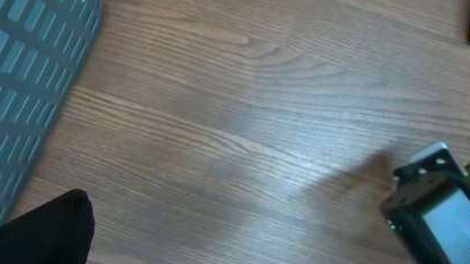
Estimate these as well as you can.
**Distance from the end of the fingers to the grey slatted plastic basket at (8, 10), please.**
10.2 inches.

